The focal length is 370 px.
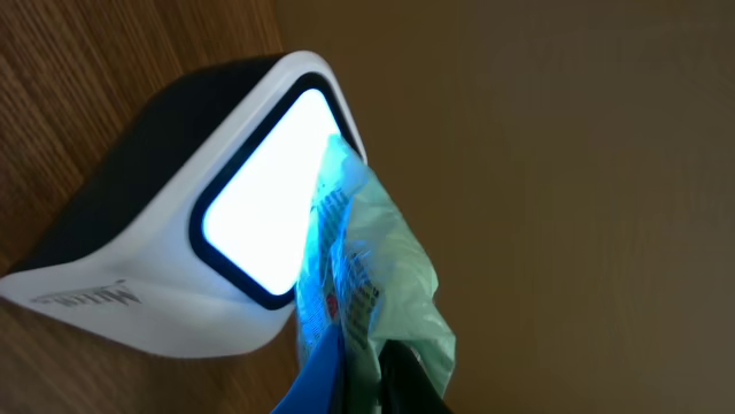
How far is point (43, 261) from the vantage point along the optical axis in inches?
4.23

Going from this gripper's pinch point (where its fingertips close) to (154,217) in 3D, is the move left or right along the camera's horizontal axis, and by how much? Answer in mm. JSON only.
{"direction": "left", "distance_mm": 59}

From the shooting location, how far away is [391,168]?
11.52 inches

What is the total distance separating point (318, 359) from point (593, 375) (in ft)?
1.170

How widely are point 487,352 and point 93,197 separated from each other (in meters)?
0.353

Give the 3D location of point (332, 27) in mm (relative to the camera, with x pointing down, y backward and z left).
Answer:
(-121, -250, 21)

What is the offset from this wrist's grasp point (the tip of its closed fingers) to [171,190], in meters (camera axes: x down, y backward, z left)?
(-0.039, -0.013, 0.056)

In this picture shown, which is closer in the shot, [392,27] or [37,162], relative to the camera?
[37,162]

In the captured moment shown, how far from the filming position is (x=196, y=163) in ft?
0.366

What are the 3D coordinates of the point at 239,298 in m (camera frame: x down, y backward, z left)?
(0.034, -0.138, 0.046)

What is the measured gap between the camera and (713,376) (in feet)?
0.935

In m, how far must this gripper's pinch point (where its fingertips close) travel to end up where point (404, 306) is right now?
0.024

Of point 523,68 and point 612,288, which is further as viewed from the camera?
point 612,288

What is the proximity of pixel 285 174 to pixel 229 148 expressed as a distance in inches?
1.10

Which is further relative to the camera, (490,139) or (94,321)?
(490,139)

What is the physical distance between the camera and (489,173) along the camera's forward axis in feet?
0.865

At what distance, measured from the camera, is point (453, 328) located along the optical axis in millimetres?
365

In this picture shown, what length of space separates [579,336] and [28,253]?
0.364 meters

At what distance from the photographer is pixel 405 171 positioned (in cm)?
28.9

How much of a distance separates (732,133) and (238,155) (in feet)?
0.827

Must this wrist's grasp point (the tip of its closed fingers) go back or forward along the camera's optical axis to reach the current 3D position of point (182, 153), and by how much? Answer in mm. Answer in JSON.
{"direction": "forward", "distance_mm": 22}

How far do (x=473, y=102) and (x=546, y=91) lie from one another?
4.3 centimetres

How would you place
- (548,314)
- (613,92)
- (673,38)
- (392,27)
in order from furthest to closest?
(548,314)
(392,27)
(613,92)
(673,38)

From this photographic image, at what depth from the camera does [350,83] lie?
0.267 meters

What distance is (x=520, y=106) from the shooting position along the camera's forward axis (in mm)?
231

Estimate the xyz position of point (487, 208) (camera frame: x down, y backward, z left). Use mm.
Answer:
(2, -280, -93)

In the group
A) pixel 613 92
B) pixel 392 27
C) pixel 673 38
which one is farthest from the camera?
pixel 392 27
